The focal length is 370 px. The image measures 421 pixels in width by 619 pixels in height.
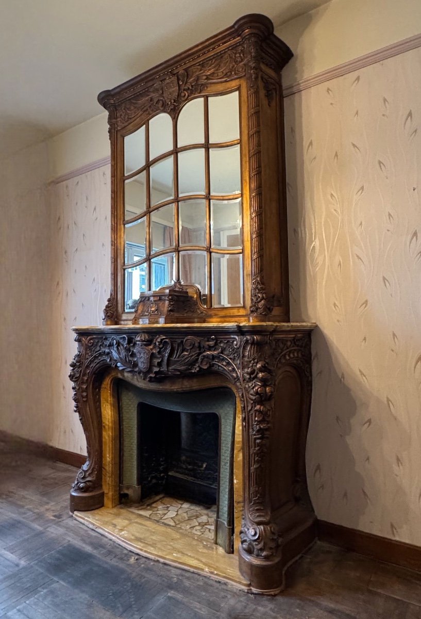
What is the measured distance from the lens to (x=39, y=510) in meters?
2.13

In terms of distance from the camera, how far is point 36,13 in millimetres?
1887

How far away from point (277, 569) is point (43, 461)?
7.22ft

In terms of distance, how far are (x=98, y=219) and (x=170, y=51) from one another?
1200 millimetres

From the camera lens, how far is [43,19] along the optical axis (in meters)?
1.93

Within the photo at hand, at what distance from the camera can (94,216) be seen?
2.81m

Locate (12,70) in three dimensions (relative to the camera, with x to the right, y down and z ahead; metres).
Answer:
(-1.24, -1.49, 2.30)

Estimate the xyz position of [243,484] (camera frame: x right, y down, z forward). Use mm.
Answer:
(142, 754, 1585)

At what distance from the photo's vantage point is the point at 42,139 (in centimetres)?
312

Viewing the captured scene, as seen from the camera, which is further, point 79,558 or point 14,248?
point 14,248

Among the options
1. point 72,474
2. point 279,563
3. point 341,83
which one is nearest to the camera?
point 279,563

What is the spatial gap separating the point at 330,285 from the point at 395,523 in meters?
1.09

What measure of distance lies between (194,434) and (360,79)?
205 centimetres

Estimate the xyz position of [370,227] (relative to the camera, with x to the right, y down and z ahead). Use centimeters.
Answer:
(74, -38, 171)

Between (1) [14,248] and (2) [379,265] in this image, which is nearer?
(2) [379,265]

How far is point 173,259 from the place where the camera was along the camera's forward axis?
6.60 feet

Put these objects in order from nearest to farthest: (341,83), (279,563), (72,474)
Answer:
(279,563) < (341,83) < (72,474)

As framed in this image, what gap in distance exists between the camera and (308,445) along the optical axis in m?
1.83

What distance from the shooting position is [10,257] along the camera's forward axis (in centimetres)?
303

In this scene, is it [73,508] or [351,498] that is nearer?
[351,498]

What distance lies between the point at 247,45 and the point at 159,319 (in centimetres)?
138

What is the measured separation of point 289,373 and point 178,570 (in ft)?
3.17

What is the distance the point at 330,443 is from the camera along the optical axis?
1.78 metres
